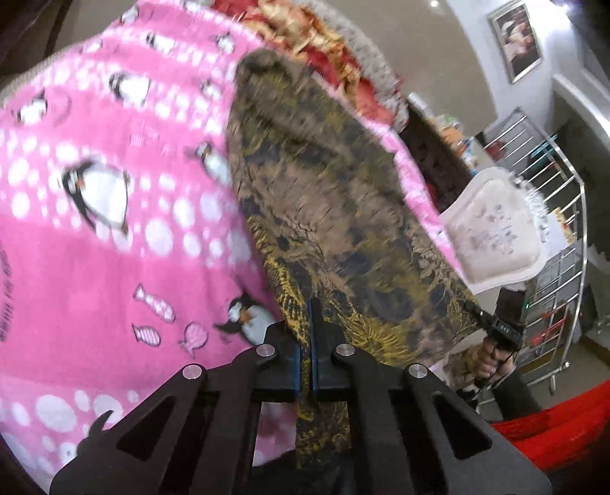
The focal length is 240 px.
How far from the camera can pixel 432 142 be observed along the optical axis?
123.9 centimetres

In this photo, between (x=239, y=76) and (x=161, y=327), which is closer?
(x=161, y=327)

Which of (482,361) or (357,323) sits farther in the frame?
(482,361)

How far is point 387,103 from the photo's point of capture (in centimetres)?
108.9

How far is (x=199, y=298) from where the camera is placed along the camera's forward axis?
12.5 centimetres

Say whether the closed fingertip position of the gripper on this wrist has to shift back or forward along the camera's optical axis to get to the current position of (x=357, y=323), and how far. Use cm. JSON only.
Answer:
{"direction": "forward", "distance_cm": 6.3}

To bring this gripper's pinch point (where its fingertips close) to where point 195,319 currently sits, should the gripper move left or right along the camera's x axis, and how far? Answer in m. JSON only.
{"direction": "left", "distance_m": 0.059}

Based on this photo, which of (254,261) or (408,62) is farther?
(408,62)

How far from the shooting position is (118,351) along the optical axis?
0.079m

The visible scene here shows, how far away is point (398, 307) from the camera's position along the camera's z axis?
0.833 ft

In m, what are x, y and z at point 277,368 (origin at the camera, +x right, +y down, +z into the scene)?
(-0.008, 0.042, 0.074)

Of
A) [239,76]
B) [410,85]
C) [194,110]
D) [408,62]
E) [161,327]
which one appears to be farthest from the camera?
[410,85]

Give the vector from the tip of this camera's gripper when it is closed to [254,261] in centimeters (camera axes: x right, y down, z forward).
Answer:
(-3.3, -2.6, 3.3)

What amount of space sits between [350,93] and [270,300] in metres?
1.072

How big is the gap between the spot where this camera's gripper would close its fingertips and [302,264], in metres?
0.042

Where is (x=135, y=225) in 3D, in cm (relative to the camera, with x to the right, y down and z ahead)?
(-9.7, -1.4, 11.2)

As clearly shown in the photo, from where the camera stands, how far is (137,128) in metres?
0.134

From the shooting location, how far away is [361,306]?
216mm

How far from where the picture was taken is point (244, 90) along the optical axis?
265 millimetres

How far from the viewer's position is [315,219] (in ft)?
0.783

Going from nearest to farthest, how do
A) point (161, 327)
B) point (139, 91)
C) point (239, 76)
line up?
point (161, 327) → point (139, 91) → point (239, 76)

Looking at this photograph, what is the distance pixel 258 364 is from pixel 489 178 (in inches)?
41.51

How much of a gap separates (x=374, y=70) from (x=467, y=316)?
47.36 inches

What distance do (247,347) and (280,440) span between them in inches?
2.64

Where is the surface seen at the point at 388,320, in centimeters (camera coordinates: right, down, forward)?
(9.1, 7.4, 22.8)

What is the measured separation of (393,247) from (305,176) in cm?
16.6

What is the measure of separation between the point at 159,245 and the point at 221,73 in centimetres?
28.8
